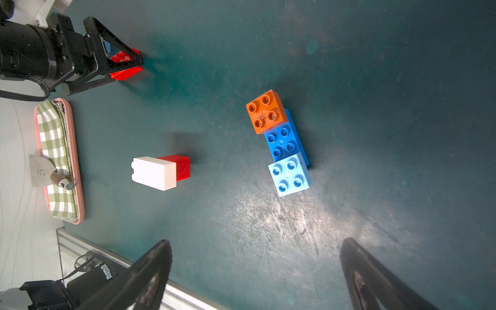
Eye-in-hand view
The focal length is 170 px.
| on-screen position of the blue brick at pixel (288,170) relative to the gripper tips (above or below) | above |
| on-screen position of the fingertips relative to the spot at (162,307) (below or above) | above |
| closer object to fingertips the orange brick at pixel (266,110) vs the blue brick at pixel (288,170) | blue brick |
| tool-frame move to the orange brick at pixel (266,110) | right: 1.5 cm / up: 4.5 cm / forward: 11.2 cm |
